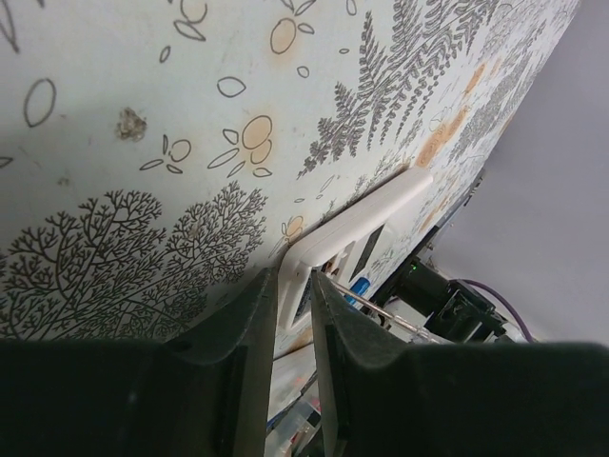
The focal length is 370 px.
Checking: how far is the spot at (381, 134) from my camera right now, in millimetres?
170 millimetres.
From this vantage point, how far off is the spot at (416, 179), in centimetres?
22.0 centimetres.
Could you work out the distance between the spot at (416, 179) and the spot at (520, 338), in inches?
15.1 inches.
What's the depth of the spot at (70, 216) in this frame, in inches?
2.7 inches.
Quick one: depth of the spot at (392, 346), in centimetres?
7.3 centimetres.
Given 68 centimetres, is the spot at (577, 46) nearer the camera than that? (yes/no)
Yes.
